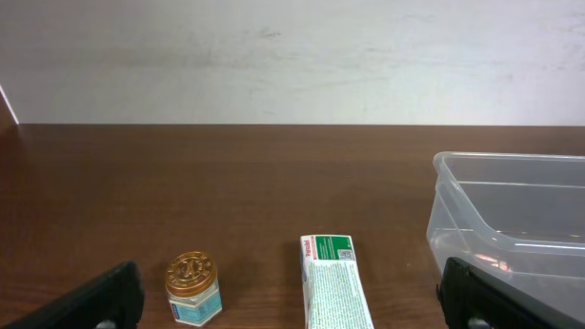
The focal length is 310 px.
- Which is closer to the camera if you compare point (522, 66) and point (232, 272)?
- point (232, 272)
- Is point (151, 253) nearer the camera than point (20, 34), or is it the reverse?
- point (151, 253)
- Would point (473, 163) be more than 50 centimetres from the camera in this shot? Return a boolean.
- false
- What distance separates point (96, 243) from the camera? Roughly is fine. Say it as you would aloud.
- thirty-four centimetres
